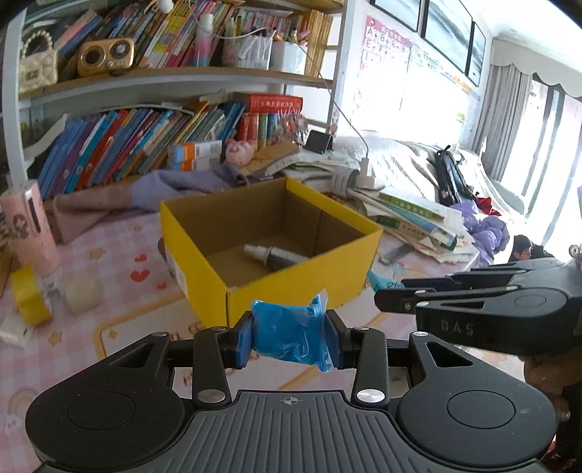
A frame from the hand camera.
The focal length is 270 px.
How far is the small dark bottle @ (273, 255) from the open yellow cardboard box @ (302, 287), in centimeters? Just about 14.4 centimeters.
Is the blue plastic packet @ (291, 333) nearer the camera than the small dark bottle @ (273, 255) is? Yes.
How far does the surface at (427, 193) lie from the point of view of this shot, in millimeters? Approximately 1508 millimeters.
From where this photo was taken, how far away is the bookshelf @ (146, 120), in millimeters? Looks like 572 millimeters.
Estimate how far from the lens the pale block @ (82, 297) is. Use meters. About 0.298 meters from the camera.
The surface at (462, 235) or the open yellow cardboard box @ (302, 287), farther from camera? The surface at (462, 235), I'd say.
